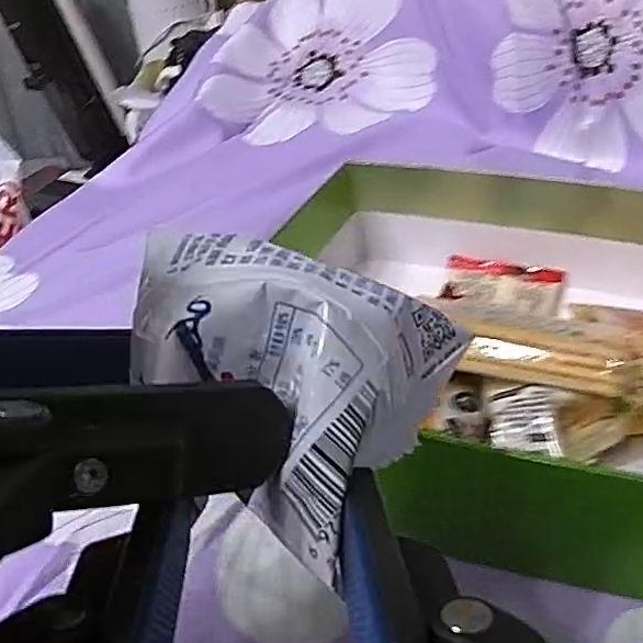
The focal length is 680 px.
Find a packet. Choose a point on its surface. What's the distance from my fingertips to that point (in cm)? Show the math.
Where the fingertips would meet: pixel (274, 502), depth: about 12.9 cm
Packet: pixel (359, 359), depth: about 11.5 cm
Ahead = object depth - fingertip depth = 11.5 - 12.9 = -1.4 cm
Right of the fingertips: about 1.4 cm
Down from the fingertips: about -2.9 cm
Total distance = sqrt(ahead^2 + right^2 + down^2) = sqrt((-1.4)^2 + 1.4^2 + (-2.9)^2) = 3.5 cm
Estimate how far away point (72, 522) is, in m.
0.293
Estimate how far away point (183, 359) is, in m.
0.117
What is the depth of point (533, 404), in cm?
23.5
